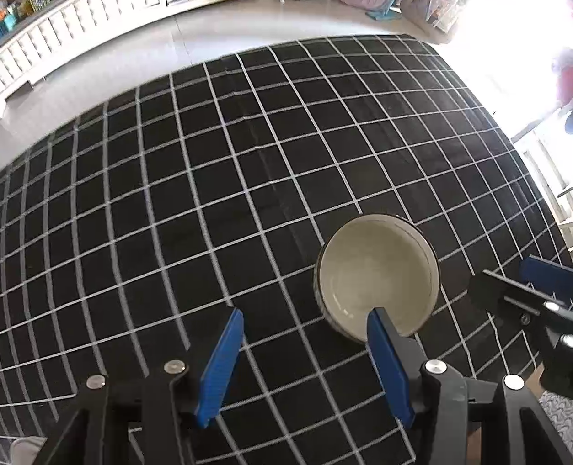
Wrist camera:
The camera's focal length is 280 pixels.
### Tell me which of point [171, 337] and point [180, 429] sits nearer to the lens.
Point [180, 429] is the nearer one.

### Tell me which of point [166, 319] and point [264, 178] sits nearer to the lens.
Point [166, 319] is the nearer one.

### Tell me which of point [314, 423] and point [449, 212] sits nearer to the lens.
Point [314, 423] is the nearer one.

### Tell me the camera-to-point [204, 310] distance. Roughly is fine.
0.24m.

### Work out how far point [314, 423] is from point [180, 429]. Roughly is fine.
Estimated: 0.21m.

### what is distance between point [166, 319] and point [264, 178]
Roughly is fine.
0.17m

